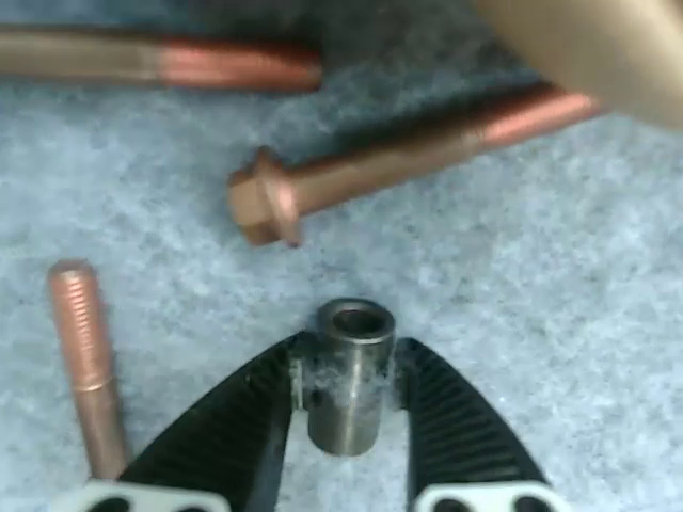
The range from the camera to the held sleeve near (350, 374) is 0.10 meters.
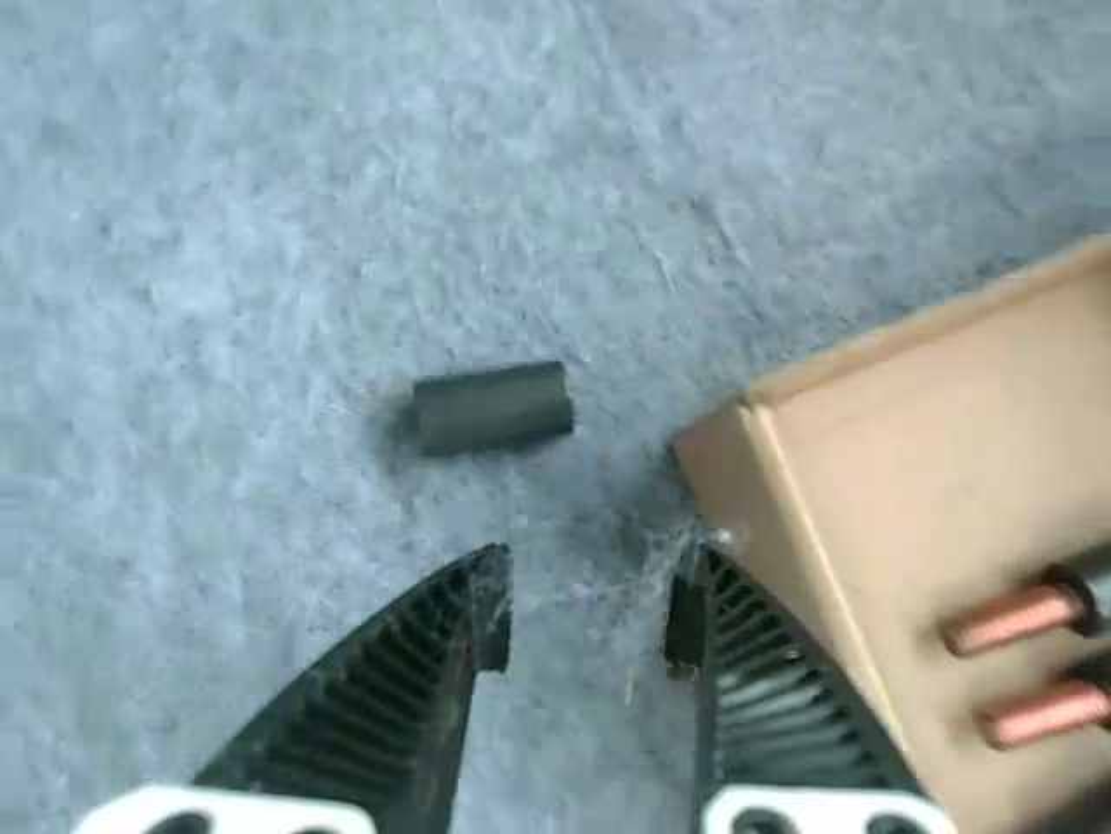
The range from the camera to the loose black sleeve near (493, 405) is 0.17 meters.
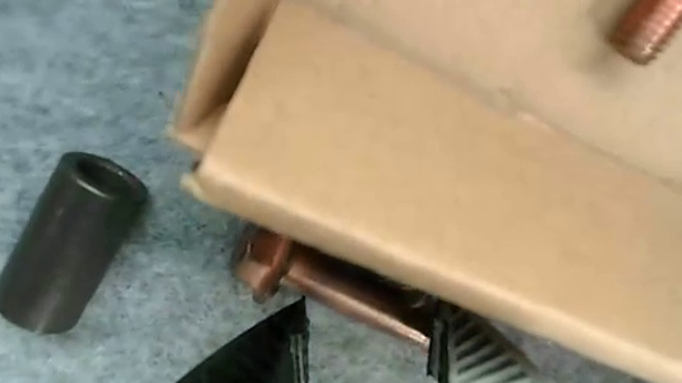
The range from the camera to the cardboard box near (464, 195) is 0.08 meters.
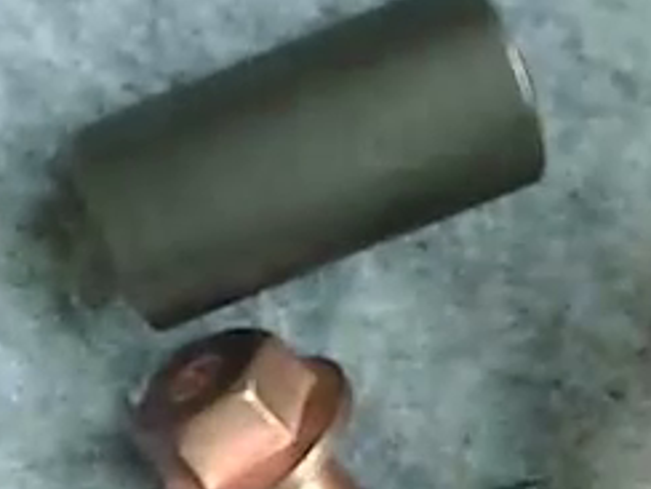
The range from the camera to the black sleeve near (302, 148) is 0.09 meters.
